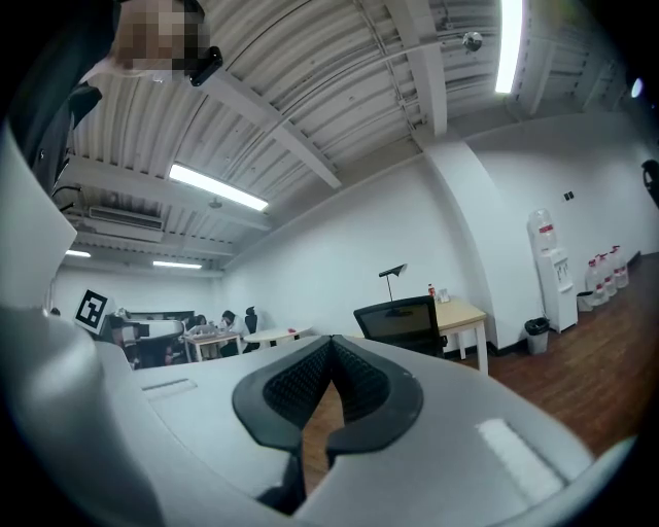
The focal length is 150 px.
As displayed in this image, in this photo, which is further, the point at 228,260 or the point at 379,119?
the point at 228,260

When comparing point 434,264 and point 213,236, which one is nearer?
point 434,264

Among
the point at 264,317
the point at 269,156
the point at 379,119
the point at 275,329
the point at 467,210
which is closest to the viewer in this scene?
the point at 467,210

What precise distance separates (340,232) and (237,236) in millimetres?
2882

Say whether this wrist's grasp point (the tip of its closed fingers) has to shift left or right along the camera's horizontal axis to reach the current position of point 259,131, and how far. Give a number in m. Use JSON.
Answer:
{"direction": "left", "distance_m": 0.844}

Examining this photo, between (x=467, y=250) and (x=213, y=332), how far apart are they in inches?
161.34

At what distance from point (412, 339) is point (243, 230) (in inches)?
153.63

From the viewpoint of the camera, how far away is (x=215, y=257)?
4435 mm

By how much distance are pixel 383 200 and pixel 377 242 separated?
2.001ft

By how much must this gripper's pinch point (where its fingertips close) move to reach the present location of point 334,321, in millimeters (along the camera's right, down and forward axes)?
(23, 900, 2178)

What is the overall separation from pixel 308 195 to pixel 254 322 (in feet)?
9.003

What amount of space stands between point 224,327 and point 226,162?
2850 millimetres

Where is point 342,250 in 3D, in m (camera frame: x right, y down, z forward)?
(0.139, -0.135, 2.312)

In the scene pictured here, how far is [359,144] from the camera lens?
191.2 cm

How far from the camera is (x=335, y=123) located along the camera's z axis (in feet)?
5.046

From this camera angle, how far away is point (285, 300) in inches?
111.21

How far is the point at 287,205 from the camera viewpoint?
9.459 ft

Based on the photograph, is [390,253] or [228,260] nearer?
[390,253]

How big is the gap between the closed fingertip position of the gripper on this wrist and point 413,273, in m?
1.968

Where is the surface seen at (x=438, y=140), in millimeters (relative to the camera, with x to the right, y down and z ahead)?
(1352, -1537, 1475)

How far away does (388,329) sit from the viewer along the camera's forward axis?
89.5cm

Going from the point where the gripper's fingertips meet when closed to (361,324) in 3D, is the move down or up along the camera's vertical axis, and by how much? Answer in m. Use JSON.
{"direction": "down", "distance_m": 0.371}

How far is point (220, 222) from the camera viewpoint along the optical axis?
9.475 feet

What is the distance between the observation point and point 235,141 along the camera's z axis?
1.414 m

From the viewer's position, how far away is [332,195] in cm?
237.6

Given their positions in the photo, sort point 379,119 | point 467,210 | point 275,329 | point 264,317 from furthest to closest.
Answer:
point 264,317 → point 275,329 → point 379,119 → point 467,210

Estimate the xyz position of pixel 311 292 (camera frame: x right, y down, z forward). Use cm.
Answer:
(-36.0, 55.5, 253.8)
